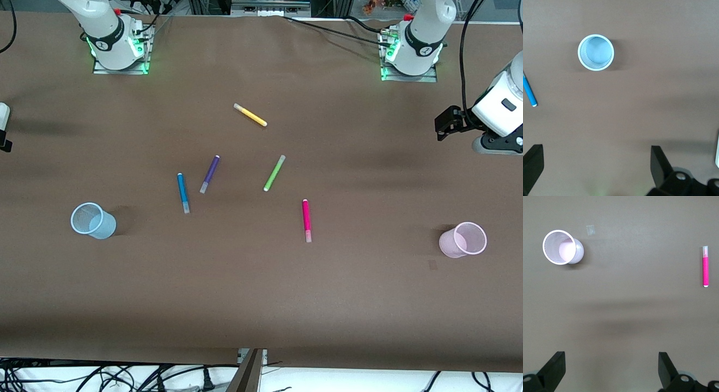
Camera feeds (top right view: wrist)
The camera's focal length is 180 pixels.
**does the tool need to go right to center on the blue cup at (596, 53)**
No.

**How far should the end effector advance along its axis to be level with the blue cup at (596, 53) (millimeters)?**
394 millimeters.

